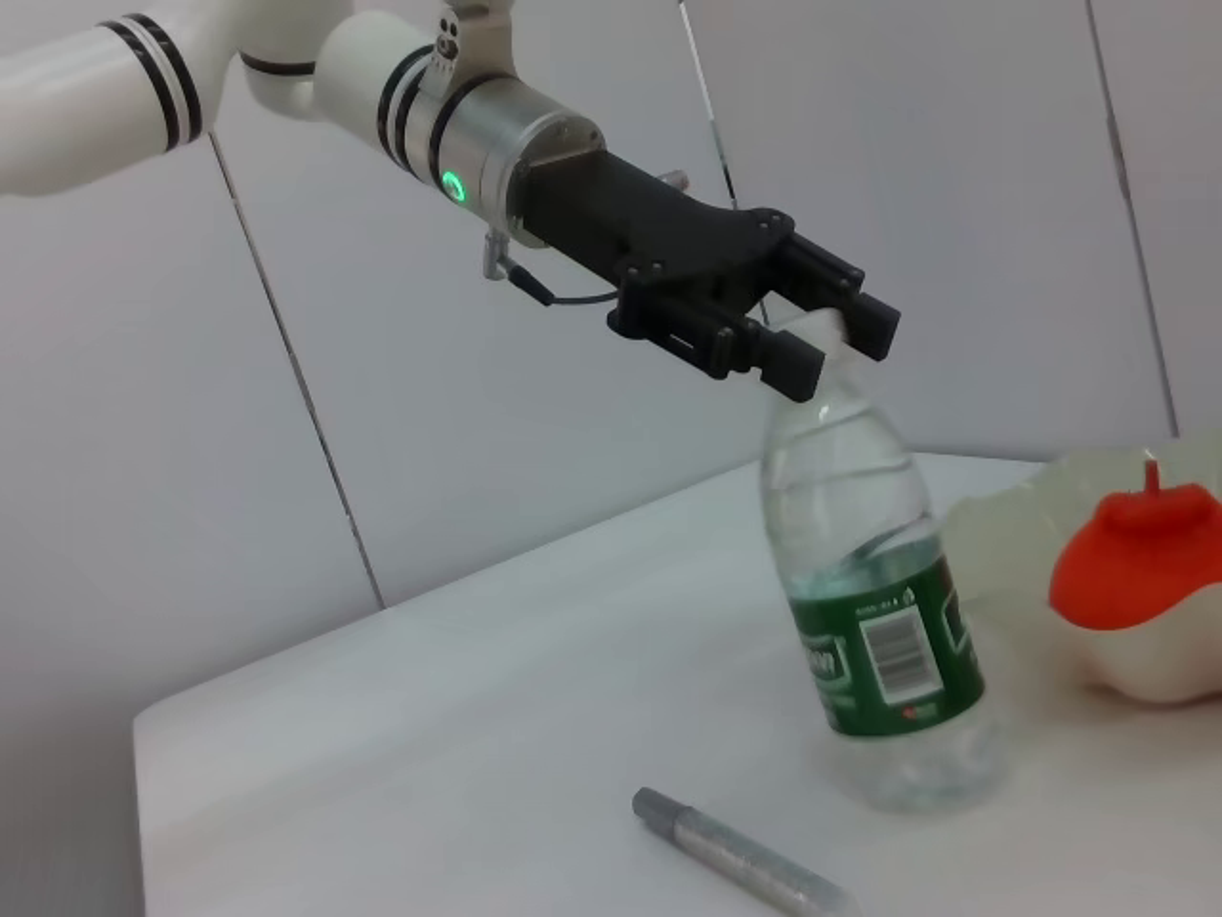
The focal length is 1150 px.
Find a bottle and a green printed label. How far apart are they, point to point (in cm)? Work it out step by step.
Bottle: at (860, 558), depth ≈ 40.3 cm
Green printed label: at (888, 650), depth ≈ 40.5 cm
Difference in the image plane ≈ 3.4 cm
Depth difference = 40.5 − 40.3 = 0.2 cm
Distance = √(difference in the image plane² + depth difference²) = √(3.4² + 0.2²) = 3.4 cm
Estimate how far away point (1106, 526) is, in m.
0.46
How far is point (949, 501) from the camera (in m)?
0.77
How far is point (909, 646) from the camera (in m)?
0.40
